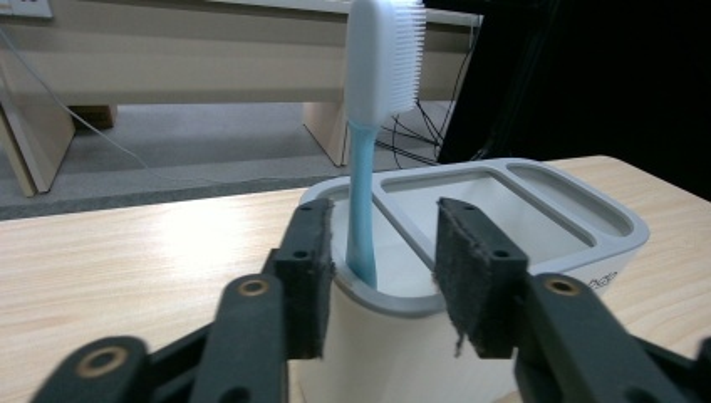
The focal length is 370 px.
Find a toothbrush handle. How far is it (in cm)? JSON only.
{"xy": [359, 251], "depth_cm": 9.9}
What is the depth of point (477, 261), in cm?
7.4
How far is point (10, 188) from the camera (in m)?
1.336
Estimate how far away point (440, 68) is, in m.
1.701
